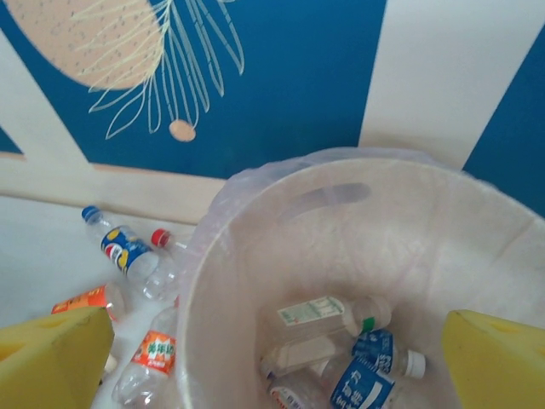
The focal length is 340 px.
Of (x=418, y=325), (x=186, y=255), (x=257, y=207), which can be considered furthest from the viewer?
(x=418, y=325)

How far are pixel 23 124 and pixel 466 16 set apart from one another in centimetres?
58.3

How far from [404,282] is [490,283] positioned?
100 millimetres

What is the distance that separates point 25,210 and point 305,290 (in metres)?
0.587

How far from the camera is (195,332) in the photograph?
0.658 feet

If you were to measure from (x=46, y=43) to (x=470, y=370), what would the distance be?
0.482 meters

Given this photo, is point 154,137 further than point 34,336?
Yes

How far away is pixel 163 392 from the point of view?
1.338ft

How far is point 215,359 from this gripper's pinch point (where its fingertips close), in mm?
161

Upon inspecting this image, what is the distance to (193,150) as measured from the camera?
46.8 cm

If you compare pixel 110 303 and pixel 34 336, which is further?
pixel 110 303

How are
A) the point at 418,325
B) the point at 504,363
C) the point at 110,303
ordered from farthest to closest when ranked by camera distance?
the point at 110,303
the point at 418,325
the point at 504,363

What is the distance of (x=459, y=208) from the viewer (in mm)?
275

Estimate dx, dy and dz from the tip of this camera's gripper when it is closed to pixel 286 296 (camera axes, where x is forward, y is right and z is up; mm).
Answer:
(289, 17, -71)

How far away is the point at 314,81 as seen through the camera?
347mm

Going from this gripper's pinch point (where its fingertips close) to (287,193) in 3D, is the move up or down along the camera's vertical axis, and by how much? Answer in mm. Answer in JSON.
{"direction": "up", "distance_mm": 42}

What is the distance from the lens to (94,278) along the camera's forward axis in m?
0.552

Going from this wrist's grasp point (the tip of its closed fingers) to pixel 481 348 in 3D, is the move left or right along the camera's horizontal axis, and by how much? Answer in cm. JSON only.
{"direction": "right", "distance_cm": 4.7}

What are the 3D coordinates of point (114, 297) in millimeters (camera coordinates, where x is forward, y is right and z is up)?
(476, -224, -133)

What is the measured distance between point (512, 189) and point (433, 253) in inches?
6.66

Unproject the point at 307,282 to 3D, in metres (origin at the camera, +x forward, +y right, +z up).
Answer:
(0.396, 0.044, -0.092)

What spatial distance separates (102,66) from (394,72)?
325mm

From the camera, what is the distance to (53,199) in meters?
0.661

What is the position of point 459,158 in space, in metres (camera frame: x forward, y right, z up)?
(0.383, 0.217, 0.053)

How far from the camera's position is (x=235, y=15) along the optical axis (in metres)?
0.311

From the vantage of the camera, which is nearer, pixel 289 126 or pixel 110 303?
pixel 289 126

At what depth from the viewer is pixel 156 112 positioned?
1.401ft
